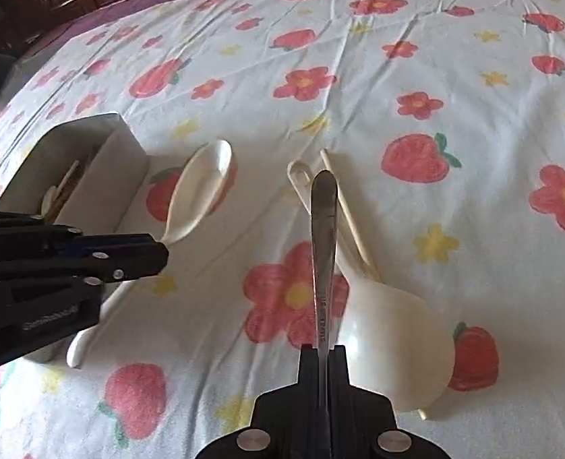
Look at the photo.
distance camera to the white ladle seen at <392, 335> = 18.2 cm.
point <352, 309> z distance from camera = 19.6 cm.
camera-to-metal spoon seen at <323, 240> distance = 13.9 cm.
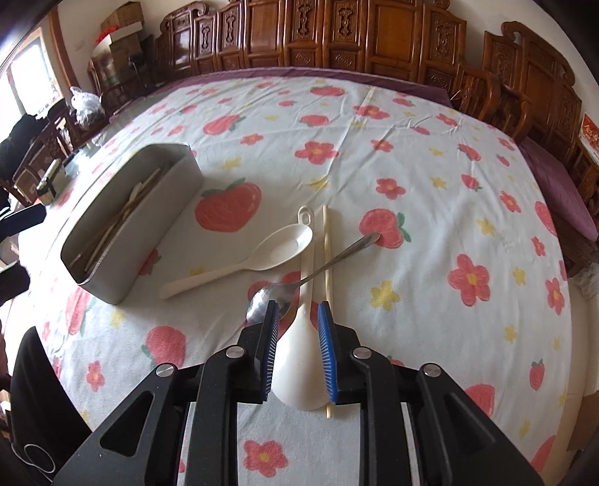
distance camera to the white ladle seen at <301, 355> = 14.3 cm.
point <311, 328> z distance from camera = 15.7 cm.
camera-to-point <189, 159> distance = 23.4 cm.
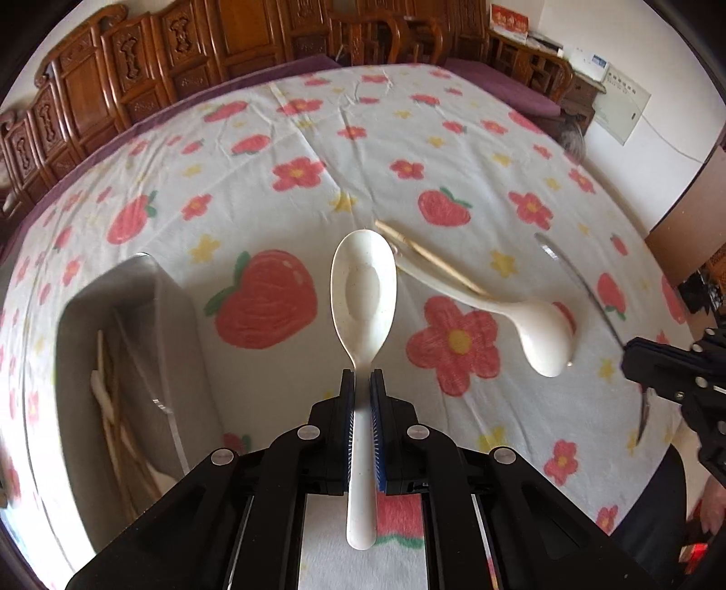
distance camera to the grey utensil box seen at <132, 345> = 16.7 cm.
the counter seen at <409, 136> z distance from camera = 28.5 cm.
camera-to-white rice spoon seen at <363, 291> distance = 14.0 cm.
